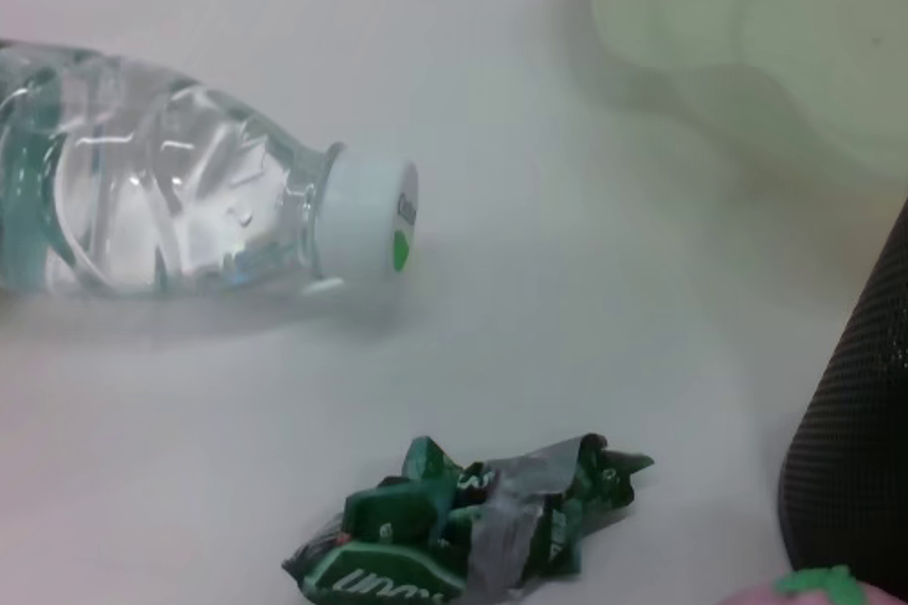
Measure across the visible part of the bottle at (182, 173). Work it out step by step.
True size ≈ 5.2 cm
Endpoints: (172, 296), (190, 78)
Apparent size = √((190 - 172)² + (296 - 78)²) = 219 px
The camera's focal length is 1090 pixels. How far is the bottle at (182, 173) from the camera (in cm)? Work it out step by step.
Distance = focal length · true size / apparent size = 1090 · 5.2 / 219 = 25.9 cm
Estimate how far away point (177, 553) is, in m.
0.239
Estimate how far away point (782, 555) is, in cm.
24.5
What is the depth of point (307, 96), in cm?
33.3
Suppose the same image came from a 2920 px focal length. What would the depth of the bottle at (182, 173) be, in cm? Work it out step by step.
Distance = focal length · true size / apparent size = 2920 · 5.2 / 219 = 69.3 cm
